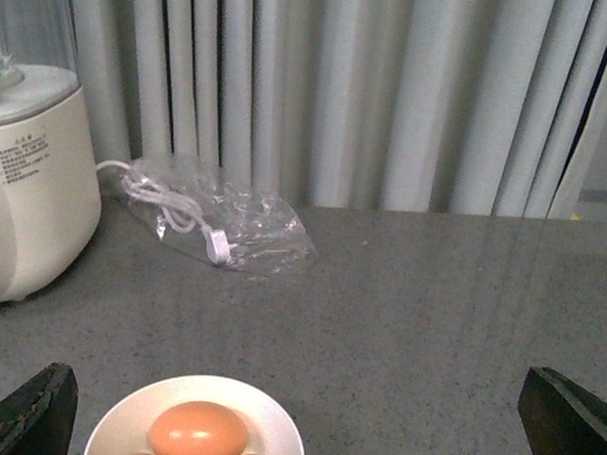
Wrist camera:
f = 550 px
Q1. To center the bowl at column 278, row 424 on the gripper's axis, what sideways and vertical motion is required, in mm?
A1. The gripper should go 11 mm to the right and 175 mm down.

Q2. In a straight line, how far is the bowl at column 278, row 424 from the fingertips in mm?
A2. It measures 234 mm.

